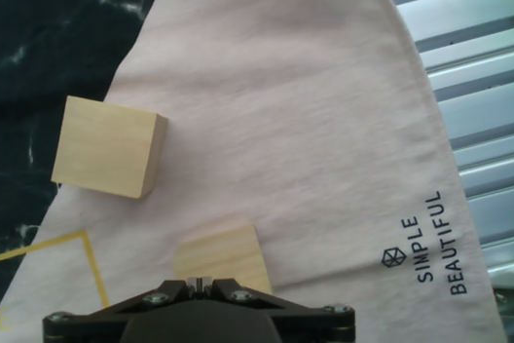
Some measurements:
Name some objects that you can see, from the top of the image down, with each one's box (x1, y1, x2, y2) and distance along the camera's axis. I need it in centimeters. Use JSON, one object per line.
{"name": "wooden block", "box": [52, 96, 167, 198], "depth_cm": 29.0}
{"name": "wooden block", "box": [173, 216, 272, 294], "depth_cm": 29.7}

